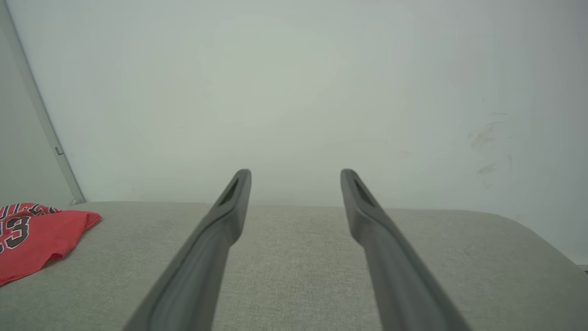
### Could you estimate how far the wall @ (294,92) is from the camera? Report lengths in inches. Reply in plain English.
The wall @ (294,92) is at a depth of 23.4 inches.

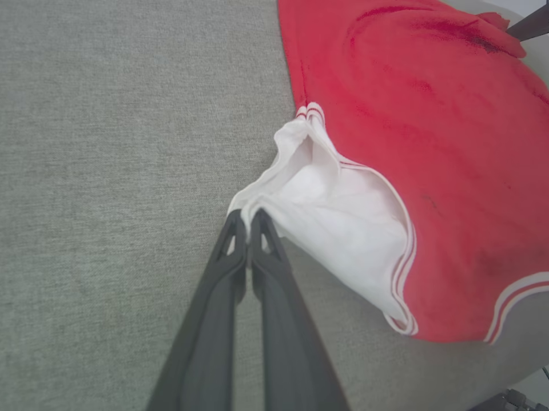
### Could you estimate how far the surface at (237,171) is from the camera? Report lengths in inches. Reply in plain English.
The surface at (237,171) is at a depth of 6.8 inches.

